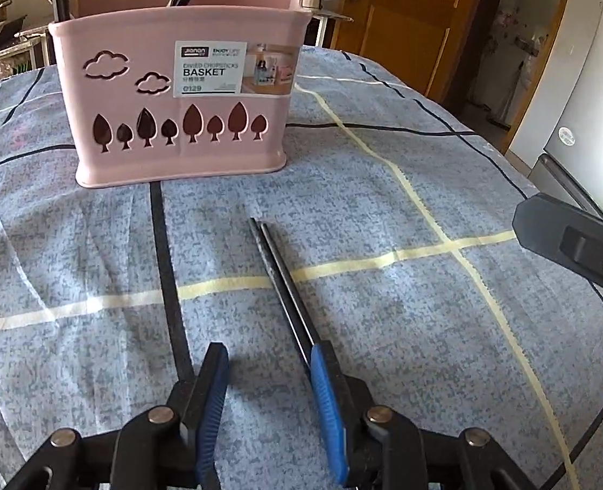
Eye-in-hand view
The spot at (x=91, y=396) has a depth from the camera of 9.6 cm.
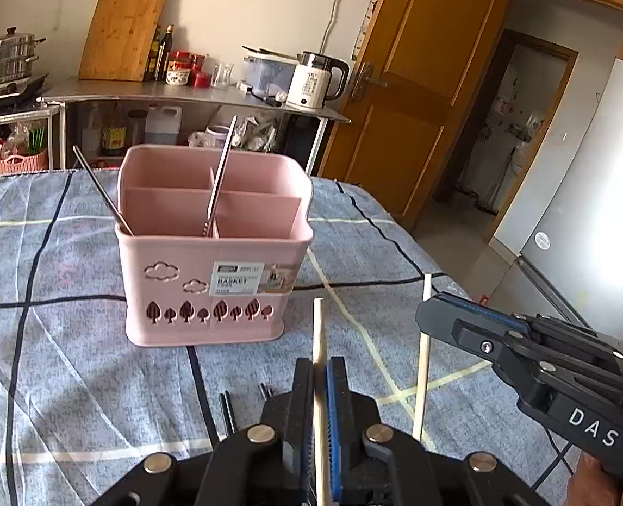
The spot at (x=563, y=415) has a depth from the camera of 7.5 cm.
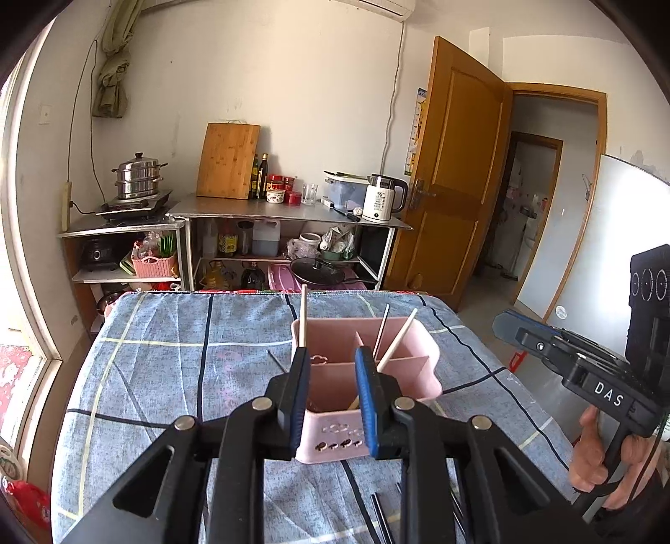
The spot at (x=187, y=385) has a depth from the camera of 29.5 cm.
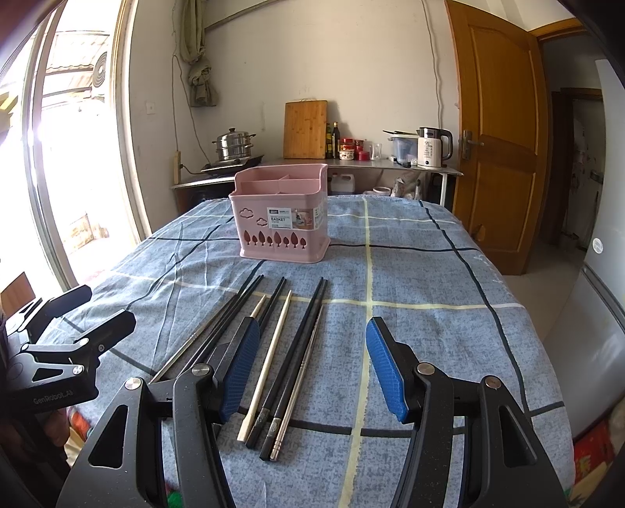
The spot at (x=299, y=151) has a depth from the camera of 157.6 cm.
